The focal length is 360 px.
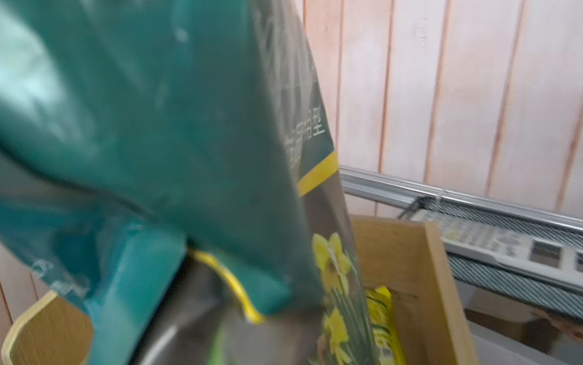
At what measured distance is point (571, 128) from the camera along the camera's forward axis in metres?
0.47

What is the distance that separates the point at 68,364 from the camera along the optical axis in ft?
0.89

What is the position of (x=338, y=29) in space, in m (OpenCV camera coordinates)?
(0.068, -0.228, 0.596)

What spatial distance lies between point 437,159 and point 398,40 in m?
0.17

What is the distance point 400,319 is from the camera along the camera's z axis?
38.8 centimetres

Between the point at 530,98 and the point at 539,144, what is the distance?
0.168 feet

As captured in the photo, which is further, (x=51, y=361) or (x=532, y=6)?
(x=532, y=6)

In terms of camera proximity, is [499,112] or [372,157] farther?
[372,157]

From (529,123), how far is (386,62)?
191mm

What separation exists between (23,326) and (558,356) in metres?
0.47

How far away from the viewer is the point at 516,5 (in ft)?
1.53

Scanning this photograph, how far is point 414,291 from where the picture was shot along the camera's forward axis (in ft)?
1.35

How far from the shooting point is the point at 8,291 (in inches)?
21.73

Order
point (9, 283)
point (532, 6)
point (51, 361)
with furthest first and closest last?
point (9, 283)
point (532, 6)
point (51, 361)

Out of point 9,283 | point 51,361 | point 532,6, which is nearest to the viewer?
point 51,361

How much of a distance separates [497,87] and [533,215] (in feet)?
0.49

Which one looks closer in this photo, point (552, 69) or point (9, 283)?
point (552, 69)

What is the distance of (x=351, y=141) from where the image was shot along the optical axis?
0.64 meters

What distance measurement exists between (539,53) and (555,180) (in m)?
0.14

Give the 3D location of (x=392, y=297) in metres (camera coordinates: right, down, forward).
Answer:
(0.102, 0.114, 0.410)

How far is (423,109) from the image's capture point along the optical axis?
0.56 metres

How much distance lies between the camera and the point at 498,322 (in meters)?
0.43

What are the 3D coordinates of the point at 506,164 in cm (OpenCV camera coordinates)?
(25.9, -2.1, 51.3)
